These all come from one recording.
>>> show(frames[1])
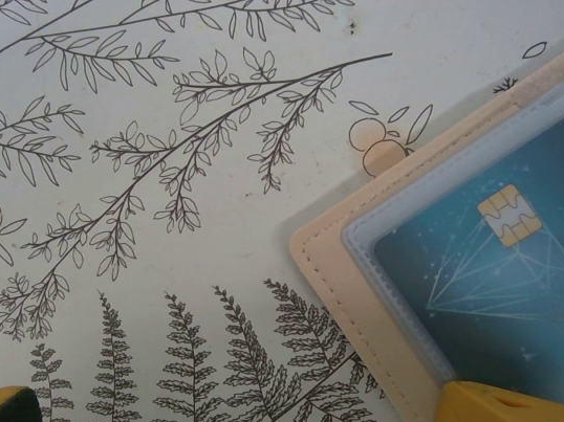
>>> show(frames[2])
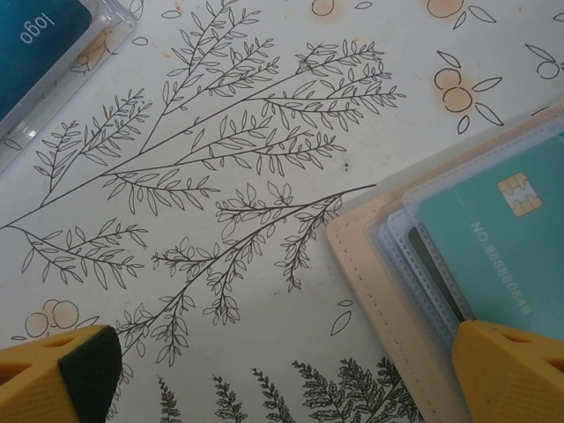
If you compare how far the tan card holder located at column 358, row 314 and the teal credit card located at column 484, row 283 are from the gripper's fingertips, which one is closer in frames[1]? the tan card holder
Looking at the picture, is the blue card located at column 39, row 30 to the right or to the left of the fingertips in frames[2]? left
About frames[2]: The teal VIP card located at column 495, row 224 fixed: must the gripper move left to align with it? no
